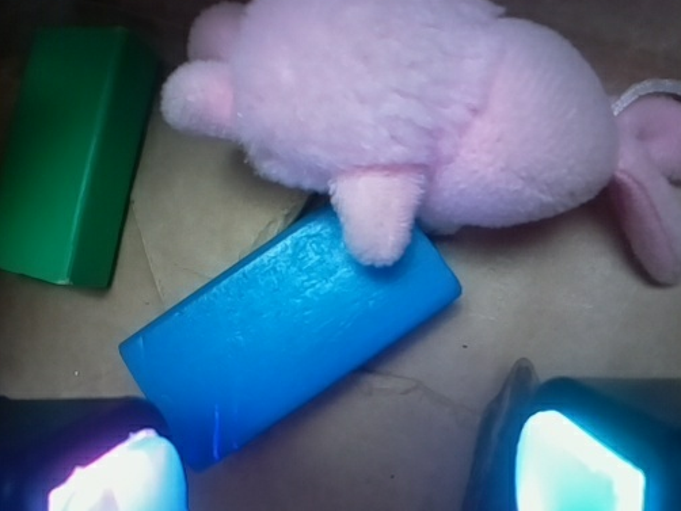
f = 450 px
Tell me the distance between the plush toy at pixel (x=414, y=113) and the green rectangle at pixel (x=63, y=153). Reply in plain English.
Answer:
The segment joining the plush toy at pixel (x=414, y=113) and the green rectangle at pixel (x=63, y=153) has a length of 8.4 cm.
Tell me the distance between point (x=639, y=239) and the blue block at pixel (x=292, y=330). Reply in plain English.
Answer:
The segment joining point (x=639, y=239) and the blue block at pixel (x=292, y=330) has a length of 6.5 cm.
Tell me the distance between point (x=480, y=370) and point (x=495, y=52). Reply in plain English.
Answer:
The segment joining point (x=480, y=370) and point (x=495, y=52) has a length of 6.1 cm.
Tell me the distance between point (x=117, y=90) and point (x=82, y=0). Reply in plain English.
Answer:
The segment joining point (x=117, y=90) and point (x=82, y=0) has a length of 4.4 cm.
